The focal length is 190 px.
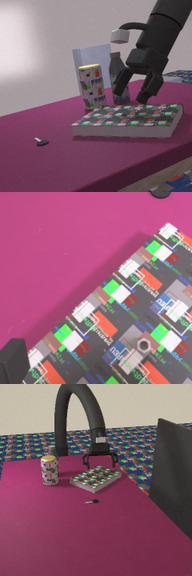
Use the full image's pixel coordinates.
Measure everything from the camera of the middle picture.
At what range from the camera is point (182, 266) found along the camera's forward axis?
0.157 metres

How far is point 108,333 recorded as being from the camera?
14.9cm

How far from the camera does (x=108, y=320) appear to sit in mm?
152

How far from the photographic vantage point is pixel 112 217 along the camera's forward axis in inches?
8.40

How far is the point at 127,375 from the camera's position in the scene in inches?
5.39

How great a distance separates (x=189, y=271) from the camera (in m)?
0.155

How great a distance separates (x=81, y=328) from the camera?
15.3 centimetres

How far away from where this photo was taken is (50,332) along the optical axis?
15.6cm

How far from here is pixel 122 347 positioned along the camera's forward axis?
144 millimetres
